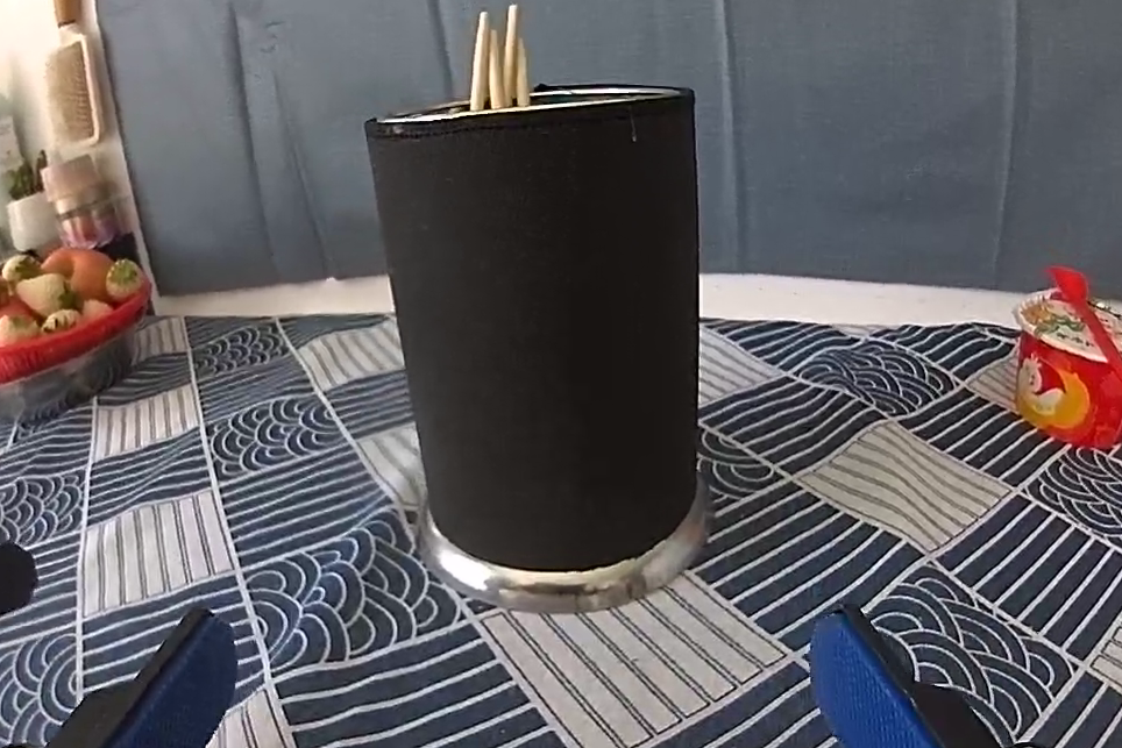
1. Which is farther out, the black cylindrical utensil holder or the red spoon?
The red spoon is deeper.
2. Guess how far the red snack cup at pixel <1069, 387> is from the lens. [cm] A rough figure will do.
Somewhere near 27 centimetres.
3. Ignore everything else; how wide is the black cylindrical utensil holder, in cm? A rough figure will do.
The black cylindrical utensil holder: about 9 centimetres.
